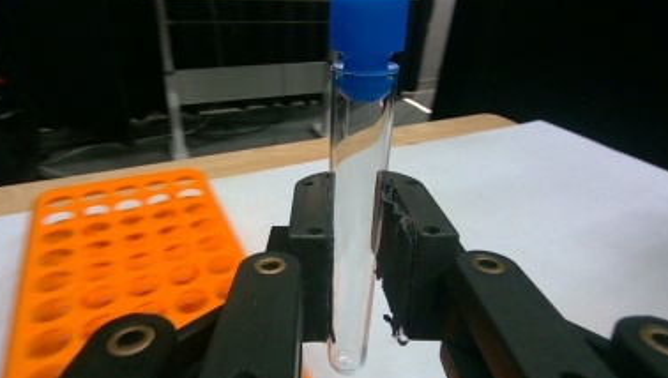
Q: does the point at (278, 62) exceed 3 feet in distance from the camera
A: yep
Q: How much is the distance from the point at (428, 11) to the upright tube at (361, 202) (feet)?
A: 9.0
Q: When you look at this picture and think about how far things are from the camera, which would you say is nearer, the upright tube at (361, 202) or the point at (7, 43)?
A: upright tube at (361, 202)
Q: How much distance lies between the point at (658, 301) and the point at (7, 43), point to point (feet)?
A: 6.9
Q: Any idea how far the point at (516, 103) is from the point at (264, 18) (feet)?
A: 4.1
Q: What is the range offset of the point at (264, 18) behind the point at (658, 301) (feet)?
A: 5.2
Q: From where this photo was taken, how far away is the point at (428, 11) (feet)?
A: 8.2
